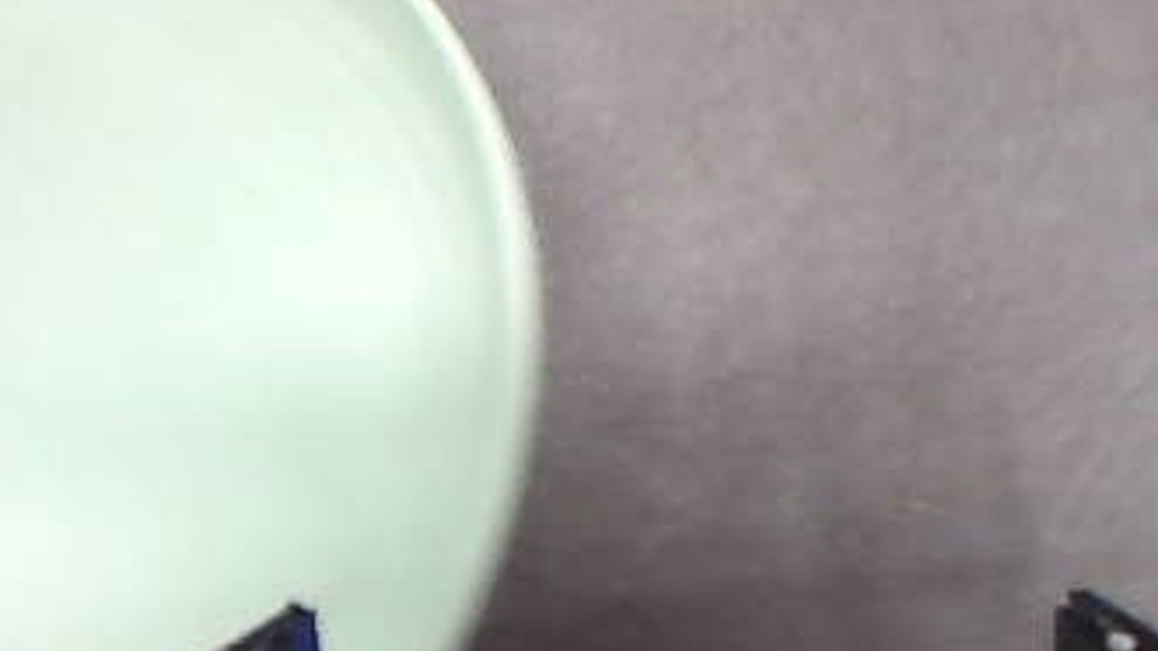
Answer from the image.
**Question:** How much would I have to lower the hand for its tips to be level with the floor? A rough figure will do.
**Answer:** 20 cm

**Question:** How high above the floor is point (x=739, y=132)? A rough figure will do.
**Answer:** 0 cm

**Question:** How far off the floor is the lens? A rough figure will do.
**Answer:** 32 cm

